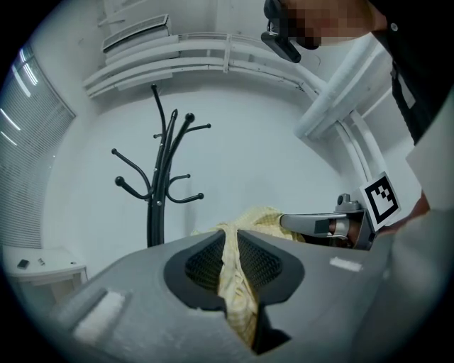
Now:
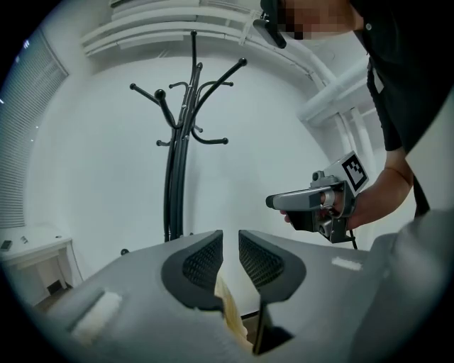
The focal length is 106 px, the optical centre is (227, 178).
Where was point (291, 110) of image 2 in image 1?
[288, 127]
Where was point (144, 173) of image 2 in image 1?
[142, 212]
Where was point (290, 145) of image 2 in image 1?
[290, 167]
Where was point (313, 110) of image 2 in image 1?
[310, 123]
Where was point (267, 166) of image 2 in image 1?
[264, 196]
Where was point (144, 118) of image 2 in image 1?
[141, 159]
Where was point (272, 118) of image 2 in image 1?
[267, 142]
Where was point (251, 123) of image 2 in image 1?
[244, 151]
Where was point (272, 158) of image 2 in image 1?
[269, 186]
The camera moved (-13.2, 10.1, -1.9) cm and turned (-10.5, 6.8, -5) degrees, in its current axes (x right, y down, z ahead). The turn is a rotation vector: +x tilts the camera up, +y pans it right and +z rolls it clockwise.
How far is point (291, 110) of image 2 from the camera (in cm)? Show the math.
Same point in image 1: (288, 127)
Lens distortion: too large to triangulate
Depth by eye ≈ 97.5 cm
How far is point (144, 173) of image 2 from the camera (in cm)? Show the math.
Same point in image 1: (142, 212)
Lens distortion: too large to triangulate
Depth by eye ≈ 55.7 cm
